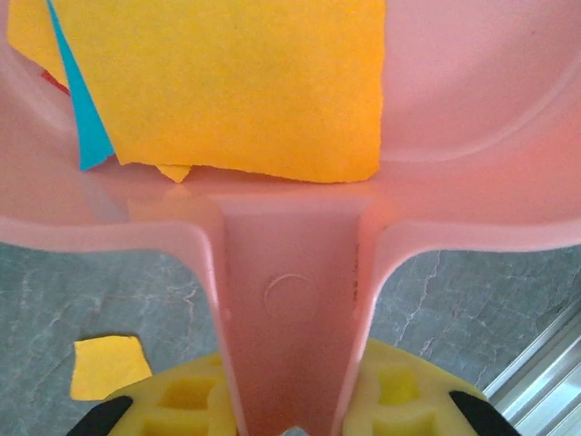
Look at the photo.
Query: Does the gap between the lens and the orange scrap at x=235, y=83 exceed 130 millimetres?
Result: No.
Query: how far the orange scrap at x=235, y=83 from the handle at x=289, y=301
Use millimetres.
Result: 41 millimetres.
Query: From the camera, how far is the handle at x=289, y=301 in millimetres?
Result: 64 millimetres.
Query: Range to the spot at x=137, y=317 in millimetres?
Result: 270 millimetres.
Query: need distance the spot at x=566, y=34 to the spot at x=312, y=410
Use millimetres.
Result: 89 millimetres.
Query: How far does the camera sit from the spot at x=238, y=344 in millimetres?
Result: 64 millimetres.
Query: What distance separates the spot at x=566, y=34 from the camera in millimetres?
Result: 68 millimetres.
